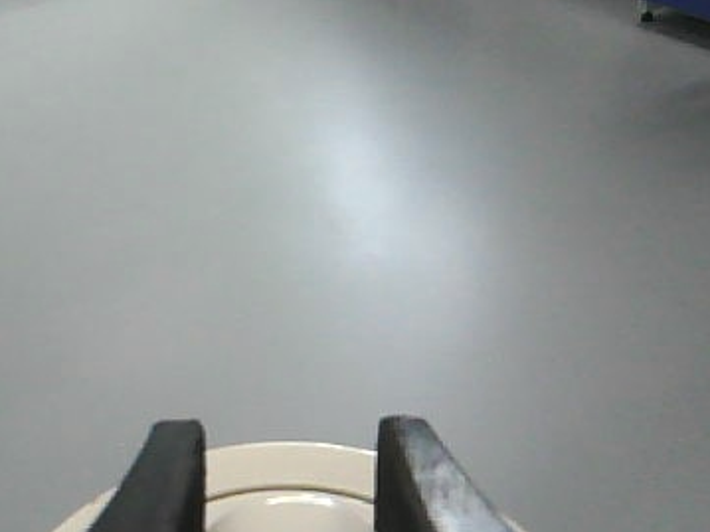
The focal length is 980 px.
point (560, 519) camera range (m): 1.403
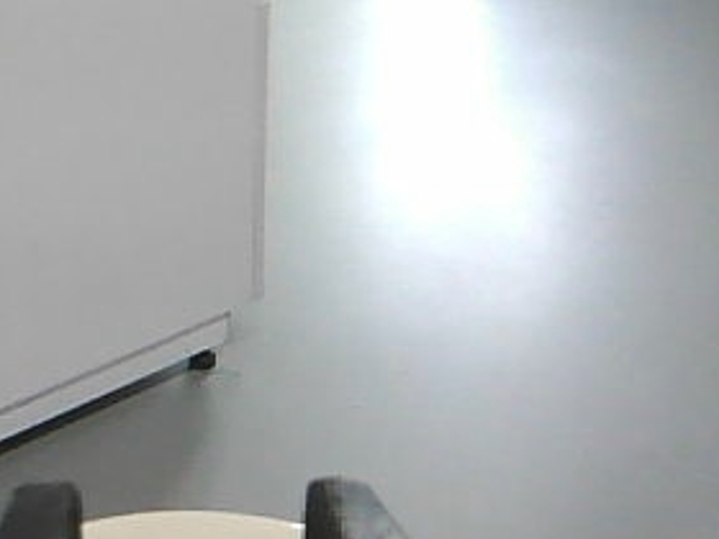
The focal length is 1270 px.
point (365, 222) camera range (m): 2.159
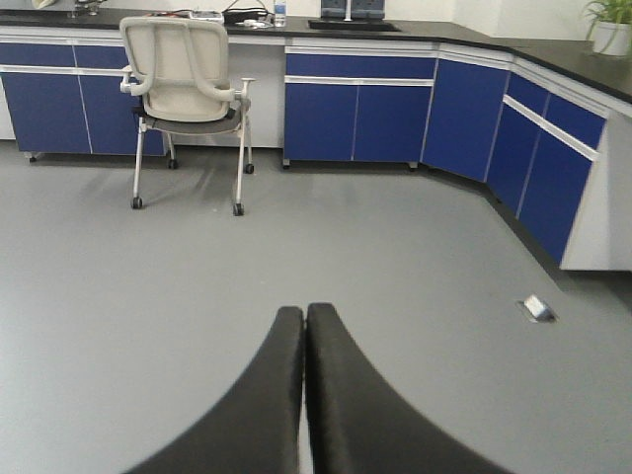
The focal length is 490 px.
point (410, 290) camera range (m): 1.777
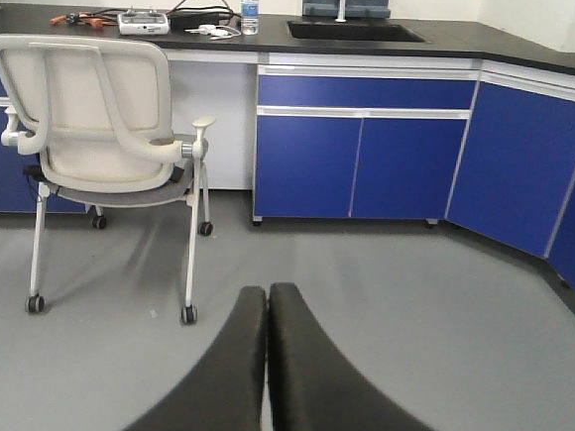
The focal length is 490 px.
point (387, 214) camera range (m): 2.009
